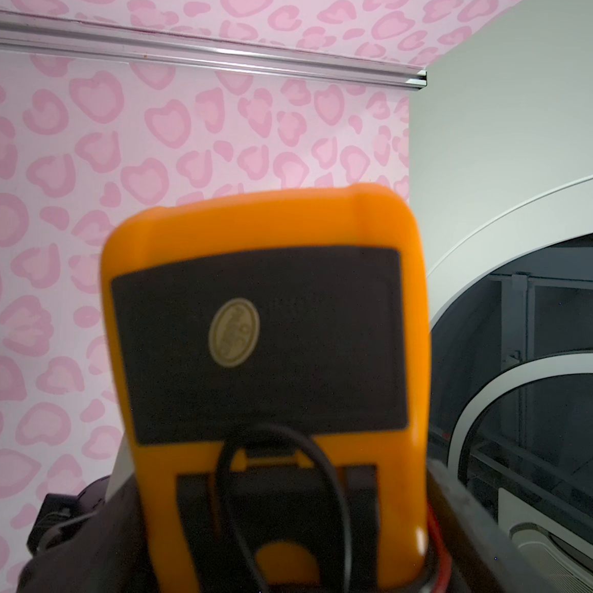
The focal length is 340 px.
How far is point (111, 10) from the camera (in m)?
0.47
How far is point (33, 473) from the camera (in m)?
0.54
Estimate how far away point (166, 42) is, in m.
0.52
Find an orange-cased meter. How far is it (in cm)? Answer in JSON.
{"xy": [263, 293], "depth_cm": 6.2}
